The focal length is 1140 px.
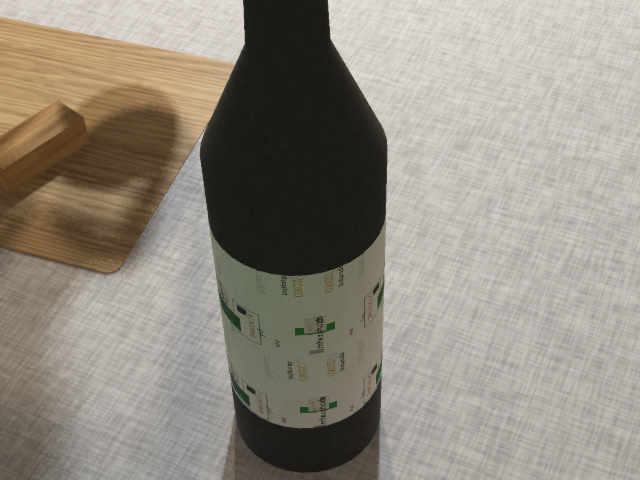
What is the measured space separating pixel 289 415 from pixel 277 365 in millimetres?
38

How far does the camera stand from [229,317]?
50.5 centimetres

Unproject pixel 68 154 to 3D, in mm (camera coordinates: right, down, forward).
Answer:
(-162, -55, 731)

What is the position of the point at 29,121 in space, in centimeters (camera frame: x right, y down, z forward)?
(-18.5, -7.6, 72.3)

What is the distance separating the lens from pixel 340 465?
57.1 centimetres

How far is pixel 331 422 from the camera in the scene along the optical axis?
540mm

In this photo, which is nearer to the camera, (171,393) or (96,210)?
(171,393)

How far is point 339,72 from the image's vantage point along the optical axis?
0.424 m

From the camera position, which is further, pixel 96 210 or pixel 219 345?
pixel 96 210

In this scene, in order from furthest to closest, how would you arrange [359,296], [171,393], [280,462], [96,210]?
[96,210] → [171,393] → [280,462] → [359,296]

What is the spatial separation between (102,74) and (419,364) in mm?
325

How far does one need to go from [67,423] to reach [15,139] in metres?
0.207

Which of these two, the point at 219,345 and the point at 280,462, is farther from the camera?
the point at 219,345

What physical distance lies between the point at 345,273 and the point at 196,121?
0.313 m

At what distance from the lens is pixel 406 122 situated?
0.748 m

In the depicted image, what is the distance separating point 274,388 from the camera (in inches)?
20.48

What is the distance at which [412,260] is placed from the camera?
0.665 metres

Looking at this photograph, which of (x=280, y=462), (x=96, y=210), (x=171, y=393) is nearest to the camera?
(x=280, y=462)

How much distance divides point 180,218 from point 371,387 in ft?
0.662

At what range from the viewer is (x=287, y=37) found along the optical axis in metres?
0.400

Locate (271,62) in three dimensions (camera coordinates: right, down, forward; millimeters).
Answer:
(-17, -64, 409)

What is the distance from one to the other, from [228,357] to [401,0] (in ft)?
1.291

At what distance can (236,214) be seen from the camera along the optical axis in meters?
0.443
